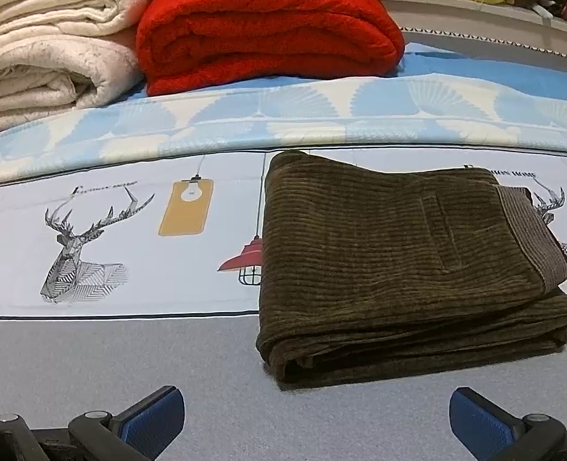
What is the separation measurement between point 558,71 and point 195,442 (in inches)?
55.03

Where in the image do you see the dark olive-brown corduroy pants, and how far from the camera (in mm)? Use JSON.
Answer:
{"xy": [408, 277], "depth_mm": 361}

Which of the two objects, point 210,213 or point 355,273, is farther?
point 210,213

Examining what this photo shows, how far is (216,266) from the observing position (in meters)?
0.473

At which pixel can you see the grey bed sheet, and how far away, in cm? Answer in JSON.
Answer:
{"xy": [55, 365], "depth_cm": 37.8}

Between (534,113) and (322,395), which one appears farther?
(534,113)

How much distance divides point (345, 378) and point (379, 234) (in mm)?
153

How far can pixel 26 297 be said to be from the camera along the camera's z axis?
457 millimetres

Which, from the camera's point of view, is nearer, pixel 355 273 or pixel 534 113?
pixel 355 273

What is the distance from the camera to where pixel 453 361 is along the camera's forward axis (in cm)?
33.8

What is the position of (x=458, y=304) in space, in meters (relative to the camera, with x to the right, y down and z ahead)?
(0.147, 0.059, 0.320)

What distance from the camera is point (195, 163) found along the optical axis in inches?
25.66

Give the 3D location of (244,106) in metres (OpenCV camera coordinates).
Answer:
(-0.080, -0.253, 0.808)

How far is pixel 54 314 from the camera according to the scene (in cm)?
43.3

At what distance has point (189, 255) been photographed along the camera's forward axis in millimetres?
489

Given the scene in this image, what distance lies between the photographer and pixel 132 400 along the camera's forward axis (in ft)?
1.131

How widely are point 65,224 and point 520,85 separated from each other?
1.068 m

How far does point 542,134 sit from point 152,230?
28.74 inches

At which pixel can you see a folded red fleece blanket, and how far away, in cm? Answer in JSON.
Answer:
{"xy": [265, 28], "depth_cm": 80.1}

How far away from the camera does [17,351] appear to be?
15.48 inches
